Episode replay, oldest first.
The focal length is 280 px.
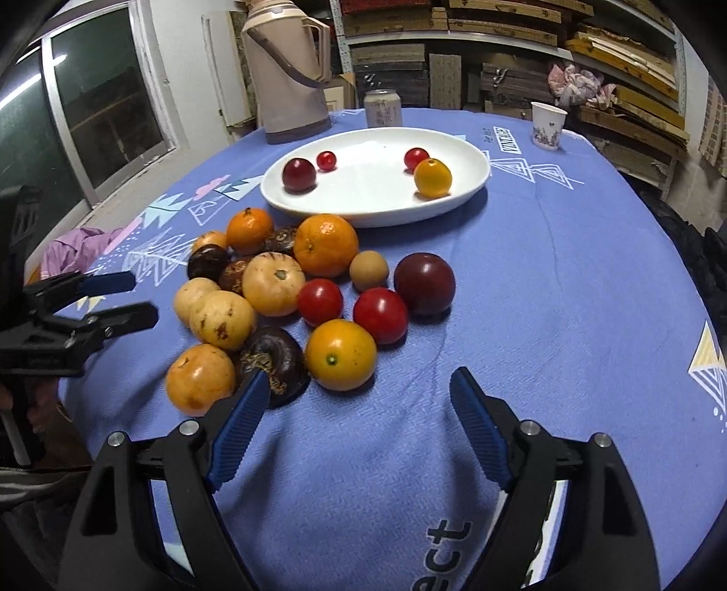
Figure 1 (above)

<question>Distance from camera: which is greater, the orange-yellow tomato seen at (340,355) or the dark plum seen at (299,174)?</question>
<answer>dark plum</answer>
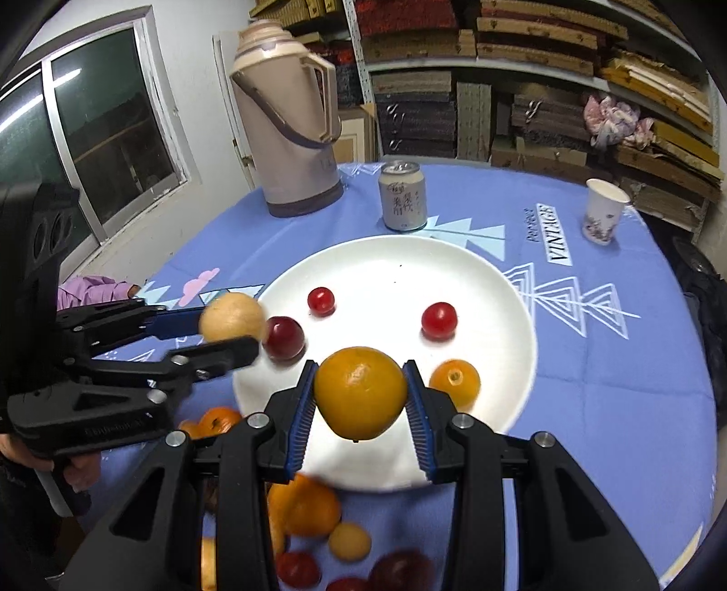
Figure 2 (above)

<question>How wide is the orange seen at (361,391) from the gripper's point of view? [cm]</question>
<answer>3.6</answer>
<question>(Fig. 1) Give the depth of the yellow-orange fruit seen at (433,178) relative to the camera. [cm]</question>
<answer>23.6</answer>
